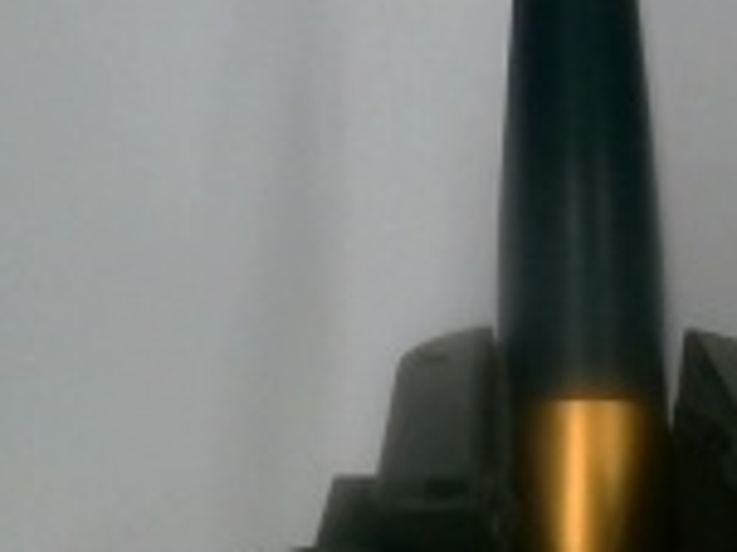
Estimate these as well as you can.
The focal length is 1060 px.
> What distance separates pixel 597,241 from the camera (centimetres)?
8.8 cm
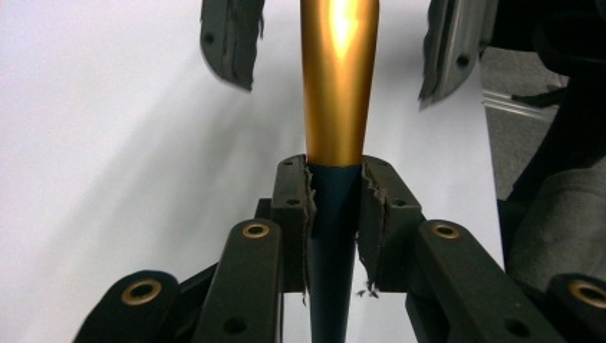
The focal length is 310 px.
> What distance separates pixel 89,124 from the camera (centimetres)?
24.2 cm
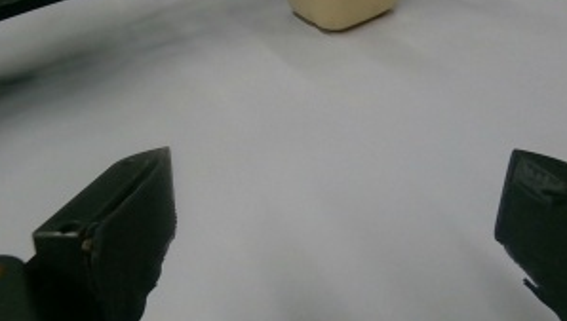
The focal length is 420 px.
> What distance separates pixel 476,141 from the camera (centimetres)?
24.4 cm
